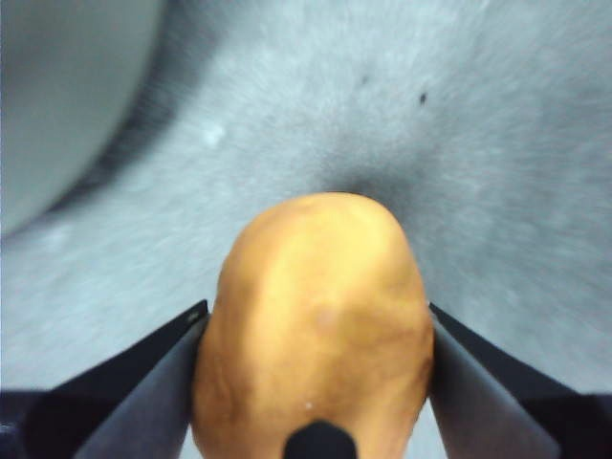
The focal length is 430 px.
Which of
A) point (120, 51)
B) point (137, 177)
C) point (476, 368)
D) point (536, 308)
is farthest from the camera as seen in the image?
point (137, 177)

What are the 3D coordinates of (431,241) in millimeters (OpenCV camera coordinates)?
(48, 5, 174)

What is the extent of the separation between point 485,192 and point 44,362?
20.3 centimetres

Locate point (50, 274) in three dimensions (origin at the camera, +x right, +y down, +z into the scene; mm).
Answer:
(-117, 21, 193)

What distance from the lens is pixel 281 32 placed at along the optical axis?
7.21 inches

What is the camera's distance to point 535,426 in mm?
74

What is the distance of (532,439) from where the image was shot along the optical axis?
74 mm

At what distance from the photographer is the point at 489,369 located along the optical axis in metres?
0.09

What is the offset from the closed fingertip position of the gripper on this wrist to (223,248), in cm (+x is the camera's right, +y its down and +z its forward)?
(-3.9, -1.7, 5.1)

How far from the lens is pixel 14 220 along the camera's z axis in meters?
0.15

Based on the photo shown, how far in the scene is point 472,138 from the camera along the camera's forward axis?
0.17 m

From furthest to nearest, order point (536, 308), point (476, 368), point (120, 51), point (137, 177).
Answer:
1. point (137, 177)
2. point (536, 308)
3. point (120, 51)
4. point (476, 368)

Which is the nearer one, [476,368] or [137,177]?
[476,368]

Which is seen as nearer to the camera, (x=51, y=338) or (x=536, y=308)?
(x=536, y=308)

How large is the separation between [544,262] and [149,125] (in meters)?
0.17

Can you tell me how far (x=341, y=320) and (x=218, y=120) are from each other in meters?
0.13

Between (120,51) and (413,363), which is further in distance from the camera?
(120,51)

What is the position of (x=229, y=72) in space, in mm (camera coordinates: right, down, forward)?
(-36, -67, 186)

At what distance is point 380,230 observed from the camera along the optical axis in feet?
0.33

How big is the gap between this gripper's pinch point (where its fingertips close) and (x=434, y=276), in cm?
6.3

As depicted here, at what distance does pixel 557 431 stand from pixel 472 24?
157 mm

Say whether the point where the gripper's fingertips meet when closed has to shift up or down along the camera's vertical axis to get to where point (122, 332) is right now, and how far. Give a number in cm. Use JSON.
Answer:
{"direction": "down", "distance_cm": 1.9}

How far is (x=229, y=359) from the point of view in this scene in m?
0.09

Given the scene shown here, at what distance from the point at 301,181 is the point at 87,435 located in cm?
12.8

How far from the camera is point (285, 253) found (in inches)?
3.66

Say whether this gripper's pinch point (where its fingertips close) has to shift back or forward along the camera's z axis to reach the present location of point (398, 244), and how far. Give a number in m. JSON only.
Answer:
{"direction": "back", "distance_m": 0.033}

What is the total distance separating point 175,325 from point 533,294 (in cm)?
13.4
